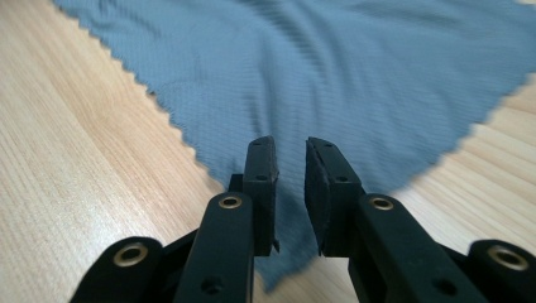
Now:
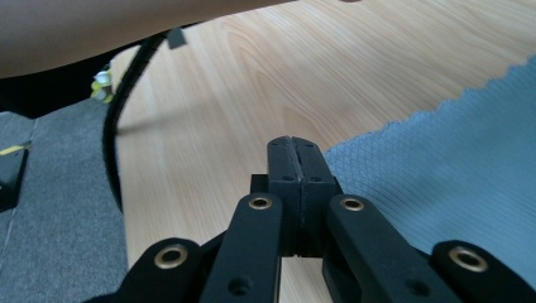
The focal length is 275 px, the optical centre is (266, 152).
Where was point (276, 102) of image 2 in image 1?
out of view
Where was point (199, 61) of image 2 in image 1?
out of view
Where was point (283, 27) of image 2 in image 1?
out of view
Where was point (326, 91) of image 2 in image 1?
out of view
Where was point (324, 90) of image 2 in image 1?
out of view
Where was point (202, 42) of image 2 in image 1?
out of view
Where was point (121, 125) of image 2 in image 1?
out of view
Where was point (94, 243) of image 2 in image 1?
out of view
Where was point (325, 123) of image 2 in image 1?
out of view
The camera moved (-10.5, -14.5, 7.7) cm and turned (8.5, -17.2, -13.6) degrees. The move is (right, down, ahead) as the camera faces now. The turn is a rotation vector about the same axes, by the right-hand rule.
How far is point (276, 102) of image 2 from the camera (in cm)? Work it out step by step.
In image 1: out of view, so can't triangulate
Estimated depth ≈ 23.3 cm
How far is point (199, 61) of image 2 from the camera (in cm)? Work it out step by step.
In image 1: out of view, so can't triangulate
Estimated depth ≈ 28.6 cm
